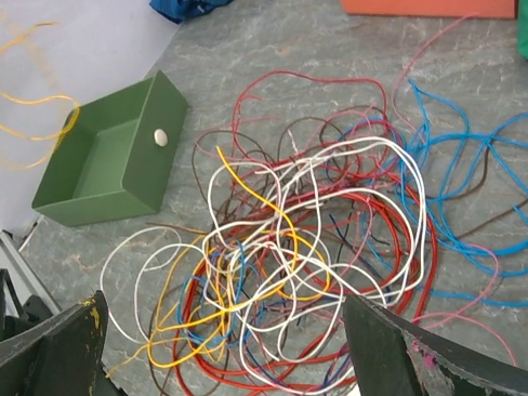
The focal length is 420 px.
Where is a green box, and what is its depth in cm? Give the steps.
Location: (108, 169)
Endpoints: (89, 222), (147, 79)
Span in the image = sqrt((147 - 89)^2 + (222 - 79)^2) = 154 px
True span: about 21.0 cm
Distance = focal length * true span / span in the image = 420 * 21.0 / 154 = 57.3 cm
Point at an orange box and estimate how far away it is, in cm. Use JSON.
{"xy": [382, 4], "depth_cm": 45.4}
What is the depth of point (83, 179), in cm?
66.0
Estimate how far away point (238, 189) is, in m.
0.473
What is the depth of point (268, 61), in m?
0.544
